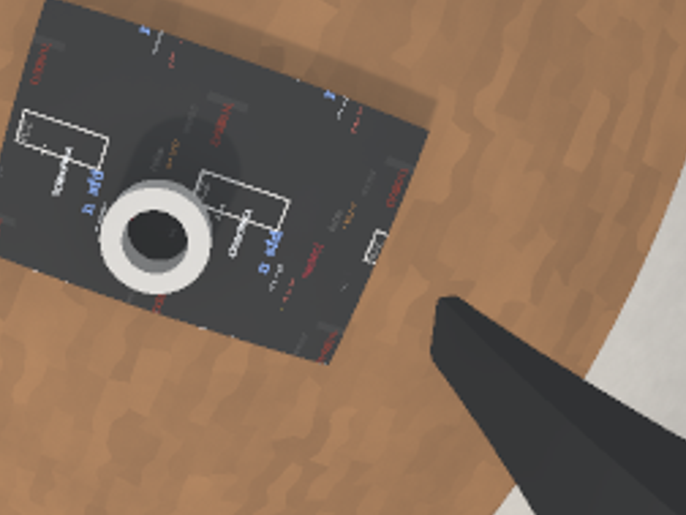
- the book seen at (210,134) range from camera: 0.269 m
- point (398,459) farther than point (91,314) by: 0.074 m
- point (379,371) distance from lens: 0.343 m
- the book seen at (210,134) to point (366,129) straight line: 0.077 m
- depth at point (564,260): 0.345 m
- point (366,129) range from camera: 0.284 m
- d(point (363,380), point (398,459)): 0.071 m
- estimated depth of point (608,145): 0.327 m
